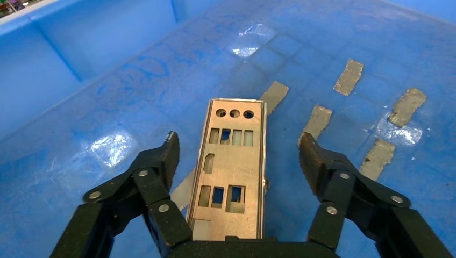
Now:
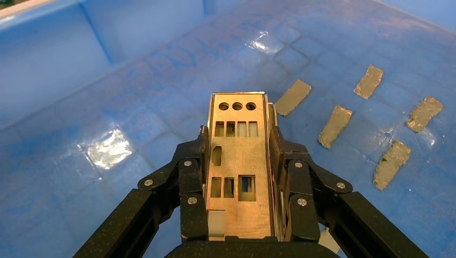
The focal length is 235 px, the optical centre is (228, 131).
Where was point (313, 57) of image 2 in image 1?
[290, 55]
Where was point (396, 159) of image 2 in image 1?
[380, 158]
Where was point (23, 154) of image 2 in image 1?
out of view
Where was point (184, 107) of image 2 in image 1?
[156, 121]
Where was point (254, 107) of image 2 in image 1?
moved
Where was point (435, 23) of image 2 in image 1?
[414, 10]
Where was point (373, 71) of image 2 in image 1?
[353, 66]
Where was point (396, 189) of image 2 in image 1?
hidden
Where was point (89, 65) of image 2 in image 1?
[55, 85]
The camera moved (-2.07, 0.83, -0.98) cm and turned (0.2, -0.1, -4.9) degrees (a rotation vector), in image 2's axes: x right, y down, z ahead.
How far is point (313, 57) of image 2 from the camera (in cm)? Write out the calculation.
Same point in image 1: (290, 55)
Lens distortion: small
Without the rotation = (290, 55) rotated by (-0.2, 0.1, 4.9) degrees = (297, 61)
Parallax in x = 297 - 313 = -16 px
Pixels from centre = 297 - 228 = 69 px
Depth = (focal length * move right - pixels from centre * move ahead) / parallax = (235 * (-2.07) - 69 * (-0.98)) / (-16) = (-486.45 - (-67.62)) / (-16) = -418.83 / (-16) = 26.2 cm
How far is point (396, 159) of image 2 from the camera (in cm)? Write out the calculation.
Same point in image 1: (380, 158)
Lens distortion: small
Without the rotation = (380, 158) rotated by (-0.2, 0.1, 4.9) degrees = (378, 172)
Parallax in x = 378 - 396 = -18 px
Pixels from centre = 378 - 228 = 150 px
Depth = (focal length * move right - pixels from centre * move ahead) / parallax = (235 * (-2.07) - 150 * (-0.98)) / (-18) = (-486.45 - (-147)) / (-18) = -339.45 / (-18) = 18.9 cm
